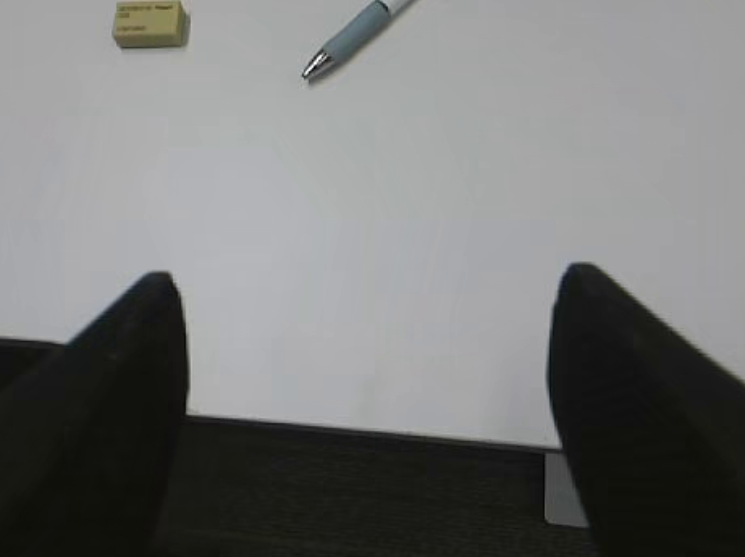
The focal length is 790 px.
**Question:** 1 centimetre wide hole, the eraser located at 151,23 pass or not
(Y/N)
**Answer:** N.

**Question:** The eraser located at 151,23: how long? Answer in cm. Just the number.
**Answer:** 3.5

